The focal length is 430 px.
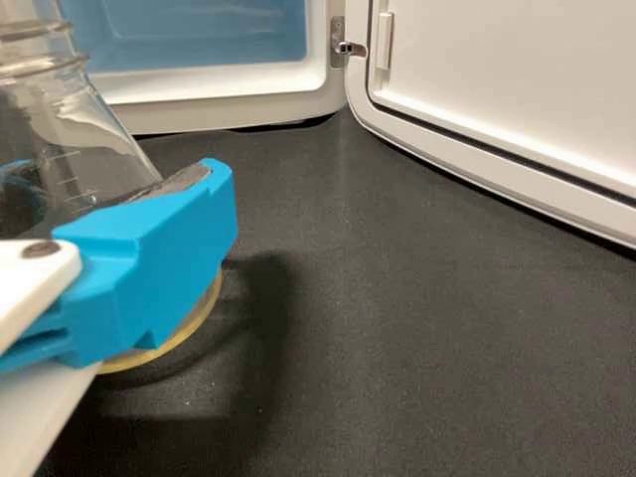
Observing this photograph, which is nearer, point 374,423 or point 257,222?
point 374,423

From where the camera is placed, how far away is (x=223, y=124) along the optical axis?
0.328 meters

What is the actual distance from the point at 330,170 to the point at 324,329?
13.2 centimetres

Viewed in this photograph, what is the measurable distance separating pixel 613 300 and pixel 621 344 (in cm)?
2.4

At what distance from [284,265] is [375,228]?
0.170ft

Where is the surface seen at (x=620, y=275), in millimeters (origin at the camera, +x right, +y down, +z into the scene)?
(124, 16, 180)

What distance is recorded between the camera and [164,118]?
1.046ft

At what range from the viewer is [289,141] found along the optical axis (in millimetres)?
303

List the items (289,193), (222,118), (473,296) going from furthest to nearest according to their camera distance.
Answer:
(222,118)
(289,193)
(473,296)

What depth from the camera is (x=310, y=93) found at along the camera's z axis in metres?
0.342

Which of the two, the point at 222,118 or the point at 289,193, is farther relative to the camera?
the point at 222,118

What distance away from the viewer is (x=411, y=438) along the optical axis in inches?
4.78

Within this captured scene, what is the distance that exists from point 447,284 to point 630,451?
3.00 inches

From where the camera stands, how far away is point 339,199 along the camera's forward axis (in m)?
0.234

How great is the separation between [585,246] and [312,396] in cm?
14.6

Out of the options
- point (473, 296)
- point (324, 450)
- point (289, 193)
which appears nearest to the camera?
point (324, 450)

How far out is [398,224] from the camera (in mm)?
213

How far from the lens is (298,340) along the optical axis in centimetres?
15.1

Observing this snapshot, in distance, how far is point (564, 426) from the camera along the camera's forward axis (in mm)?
124

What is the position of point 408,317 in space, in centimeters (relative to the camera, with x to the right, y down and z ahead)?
(3.3, 3.0, 16.0)

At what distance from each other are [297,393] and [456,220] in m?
0.126

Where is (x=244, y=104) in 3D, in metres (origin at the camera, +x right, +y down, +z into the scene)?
(-0.056, -0.101, 0.332)
